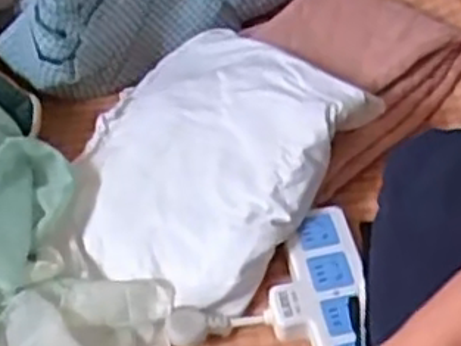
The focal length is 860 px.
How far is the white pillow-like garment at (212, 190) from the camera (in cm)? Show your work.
Edges: (269, 44), (111, 279)
True span ≈ 26.9 cm
Apparent span = √((269 - 111)² + (279 - 44)²) = 283 px
Depth = focal length · true span / apparent span = 860 · 26.9 / 283 = 81.7 cm
